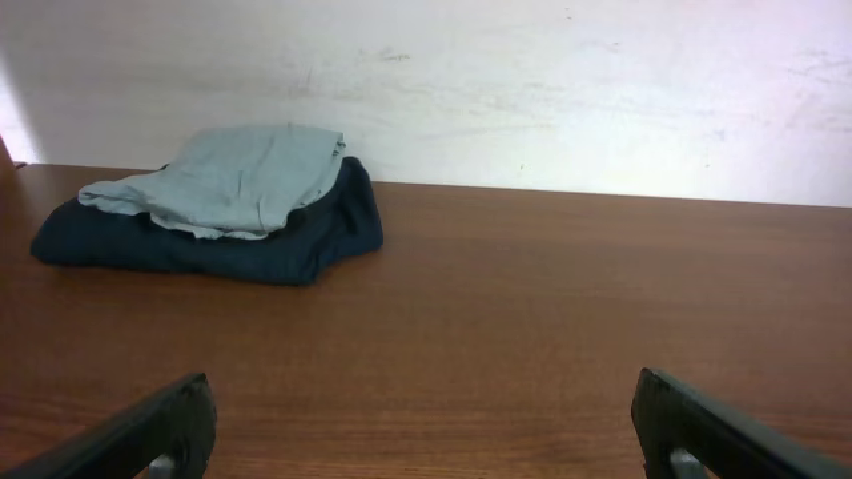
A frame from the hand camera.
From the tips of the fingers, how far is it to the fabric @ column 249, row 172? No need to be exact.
around 39 centimetres

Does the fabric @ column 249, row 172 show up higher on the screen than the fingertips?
yes

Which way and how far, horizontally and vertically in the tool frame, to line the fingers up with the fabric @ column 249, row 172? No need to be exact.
18 centimetres to the left; 6 centimetres down

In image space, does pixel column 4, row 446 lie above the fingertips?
no

